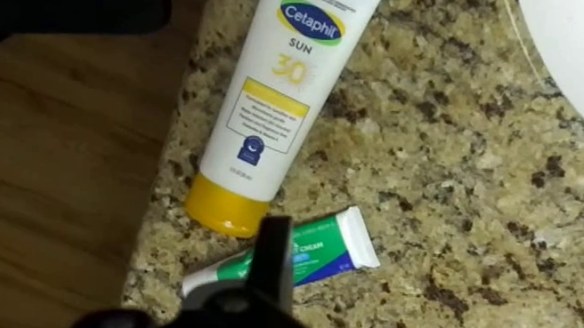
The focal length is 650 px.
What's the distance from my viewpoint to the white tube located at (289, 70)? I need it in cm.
The camera is 34.3 centimetres from the white tube located at (289, 70).

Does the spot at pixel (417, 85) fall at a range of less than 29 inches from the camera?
Yes.

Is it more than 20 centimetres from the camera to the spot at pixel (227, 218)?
Yes.

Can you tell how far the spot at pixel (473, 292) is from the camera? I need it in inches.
15.0 inches from the camera.

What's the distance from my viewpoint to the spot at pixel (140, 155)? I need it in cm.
Roughly 142.3 centimetres.

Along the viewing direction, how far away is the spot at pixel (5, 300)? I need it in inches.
I'd say 65.0 inches.

